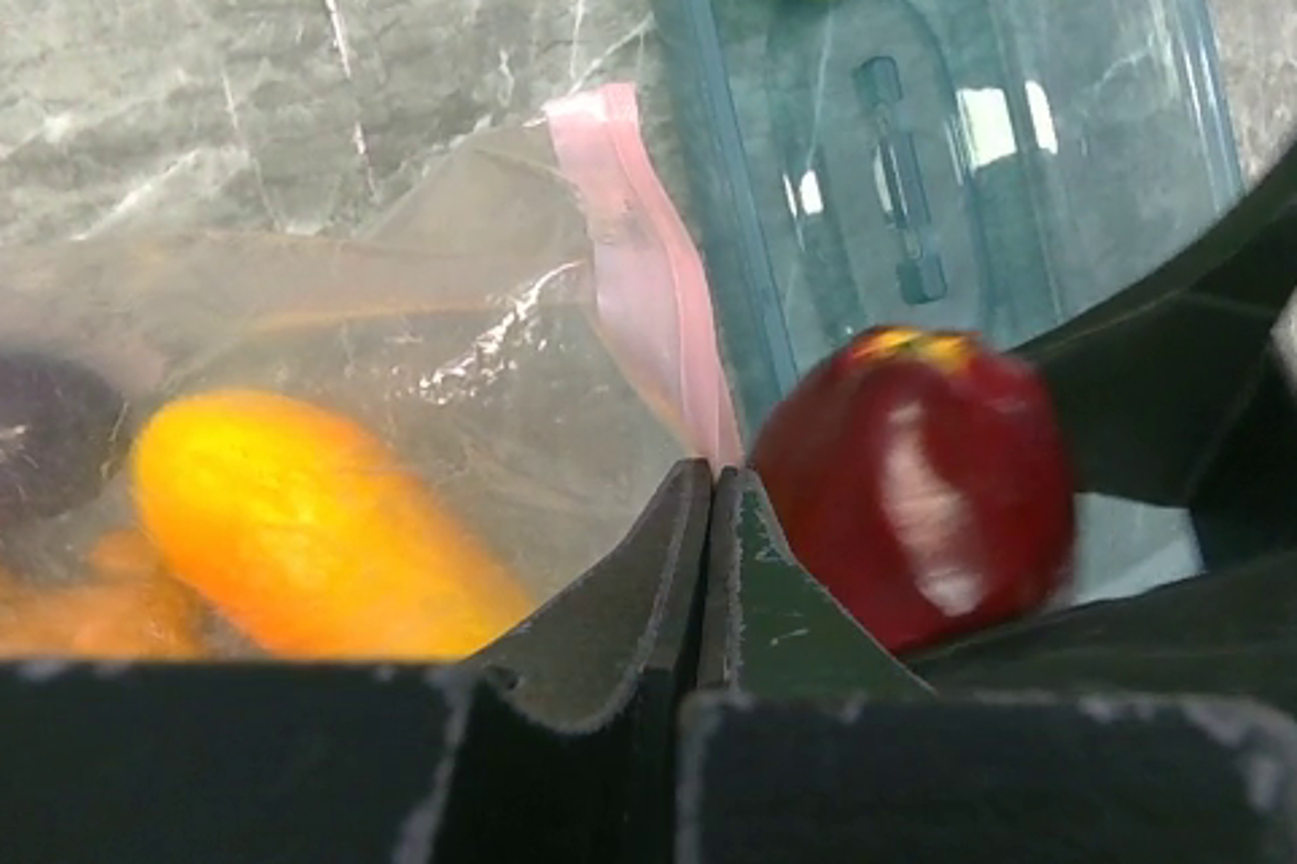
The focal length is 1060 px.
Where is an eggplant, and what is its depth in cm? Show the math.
Pixel: (17, 432)
Edge pixels: (18, 351), (18, 523)
Span in pixels = 523 − 351 = 172 px
Actual span ≈ 4.7 cm
Distance = focal length × actual span / span in pixels = 1060 × 4.7 / 172 = 29.0 cm
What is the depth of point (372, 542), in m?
0.249
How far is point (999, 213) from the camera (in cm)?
48.1
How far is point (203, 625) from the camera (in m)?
0.270
